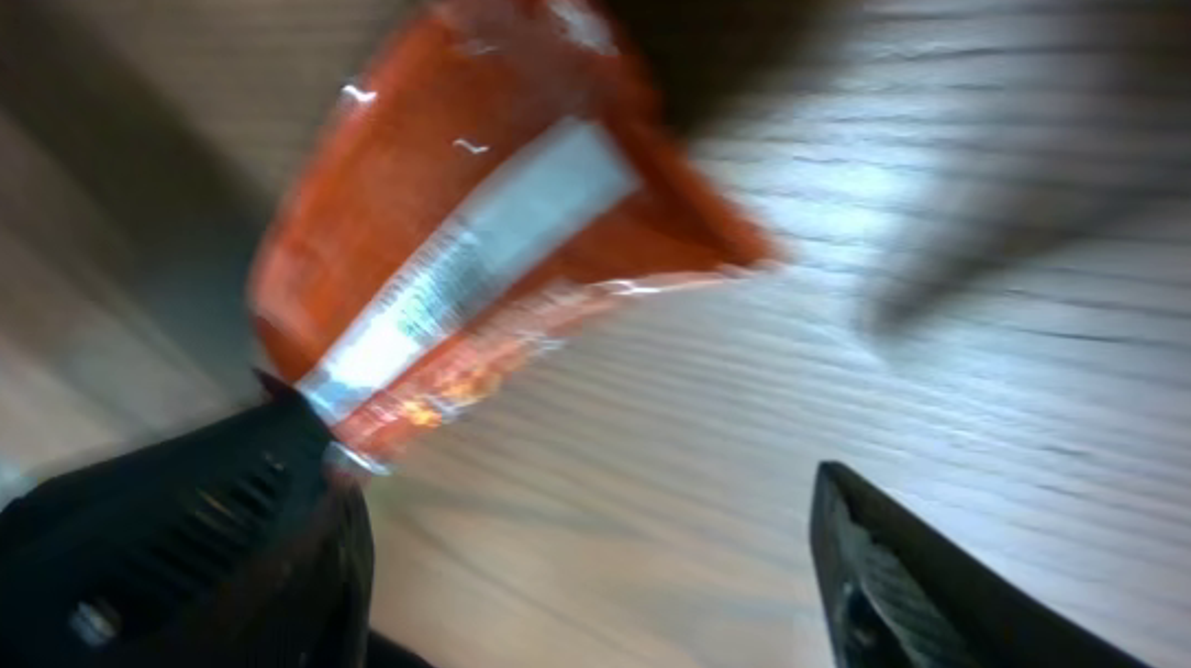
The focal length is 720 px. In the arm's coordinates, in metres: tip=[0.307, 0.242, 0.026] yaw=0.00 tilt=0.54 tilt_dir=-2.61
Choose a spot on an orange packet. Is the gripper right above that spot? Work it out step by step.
Orange packet: pixel (502, 205)
Spot straight below the gripper: (681, 350)
Offset right in the picture ≈ -0.020 m
Offset up in the picture ≈ 0.036 m
Picture right, in the arm's axes = (cos(yaw), sin(yaw)) = (cos(0.00), sin(0.00)) = (1.000, 0.000)
Picture up, in the arm's axes = (-sin(yaw), cos(yaw)) = (0.000, 1.000)
Move = offset right × picture right + offset up × picture up = -0.020 × (1.000, 0.000) + 0.036 × (0.000, 1.000) = (-0.020, 0.036) m
Target = tip + move = (0.307, 0.242) + (-0.020, 0.036) = (0.287, 0.278) m
Length of the move = √((-0.020)² + 0.036²) = 0.041 m
Lined up (within 0.02 m)? 0.041 ≥ 0.02, so no
